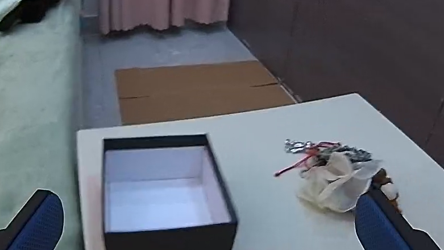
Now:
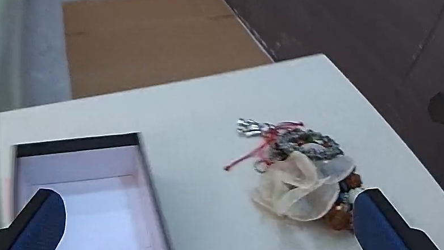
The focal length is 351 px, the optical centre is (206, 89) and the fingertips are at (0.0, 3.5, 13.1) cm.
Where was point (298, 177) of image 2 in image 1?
[336, 174]
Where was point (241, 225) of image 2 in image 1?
[289, 216]
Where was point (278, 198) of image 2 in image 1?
[319, 192]
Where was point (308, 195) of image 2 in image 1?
[344, 184]
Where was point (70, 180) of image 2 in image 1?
[146, 179]
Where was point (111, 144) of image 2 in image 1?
[184, 144]
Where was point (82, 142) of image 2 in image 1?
[161, 140]
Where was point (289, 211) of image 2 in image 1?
[329, 201]
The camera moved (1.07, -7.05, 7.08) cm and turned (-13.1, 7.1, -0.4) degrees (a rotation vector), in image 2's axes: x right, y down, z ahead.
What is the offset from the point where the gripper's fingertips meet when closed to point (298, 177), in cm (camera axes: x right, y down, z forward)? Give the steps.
In image 1: (336, 174)
Lens distortion: noticeable, but triangulation still works here
With the camera's turn undone = (336, 174) rotated by (13.1, -7.1, 0.4) degrees = (285, 91)
Disparity in y = 91 − 177 = -86 px
Pixels from centre = 91 − 89 = 2 px
Depth = (focal length × move down − pixels from centre × move ahead) / disparity = (351 × (-7.05) − 2 × 7.08) / (-86) = (-2474.55 − 14.16) / (-86) = -2488.71 / (-86) = 28.9 cm
Right of the camera ≈ 7.9 cm
Down from the camera ≈ 7.6 cm
From the fingertips = (right, down, depth) − fingertips = (7.9, 7.6, 28.9) − (0.0, 3.5, 13.1) = (7.9, 4.1, 15.8) cm
Is that point where the fingertips would close? no
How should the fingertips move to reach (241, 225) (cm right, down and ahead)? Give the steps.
In image 1: (289, 216)
Lens distortion: noticeable, but triangulation still works here
With the camera's turn undone = (289, 216) rotated by (13.1, -7.1, 0.4) degrees = (240, 129)
Disparity in y = 129 − 225 = -96 px
Pixels from centre = 129 − 89 = 40 px
Depth = (focal length × move down − pixels from centre × move ahead) / disparity = (351 × (-7.05) − 40 × 7.08) / (-96) = (-2474.55 − 283.2) / (-96) = -2757.75 / (-96) = 28.7 cm
Right of the camera ≈ 3.0 cm
Down from the camera ≈ 11.7 cm
From the fingertips = (right, down, depth) − fingertips = (3.0, 11.7, 28.7) − (0.0, 3.5, 13.1) = (3.0, 8.2, 15.6) cm
Is that point where the fingertips would close? no
